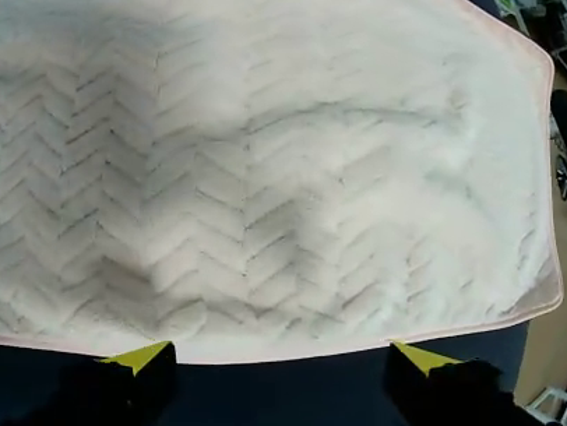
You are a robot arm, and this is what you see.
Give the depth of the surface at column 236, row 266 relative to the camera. That's 0.15 m.
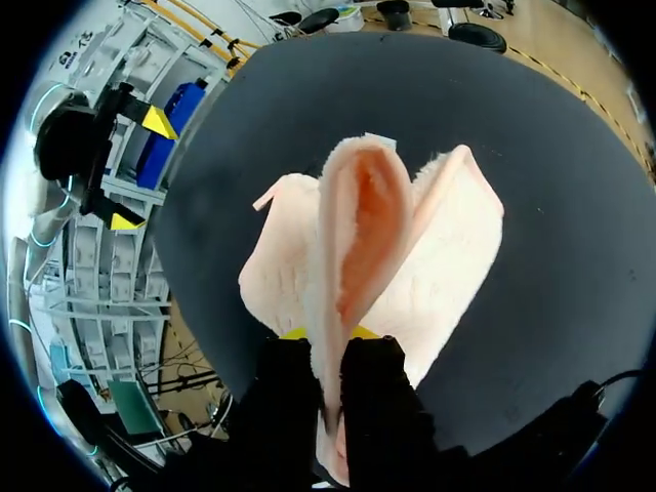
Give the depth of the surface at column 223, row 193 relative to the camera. That's 0.33 m.
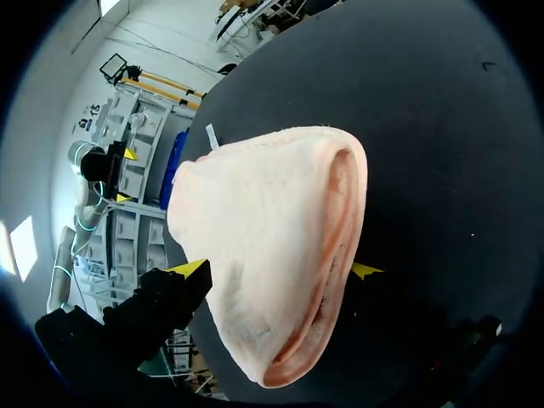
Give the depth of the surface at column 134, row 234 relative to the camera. That's 1.63 m.
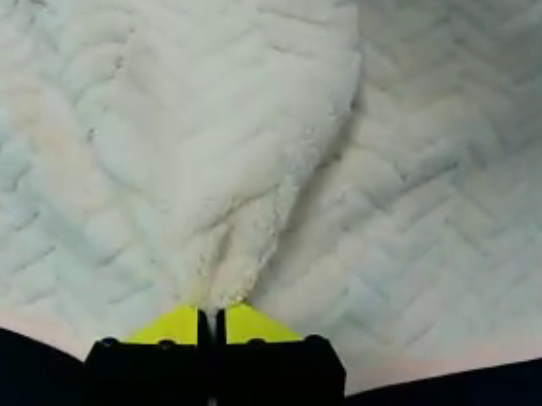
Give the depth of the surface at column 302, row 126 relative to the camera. That's 0.13 m.
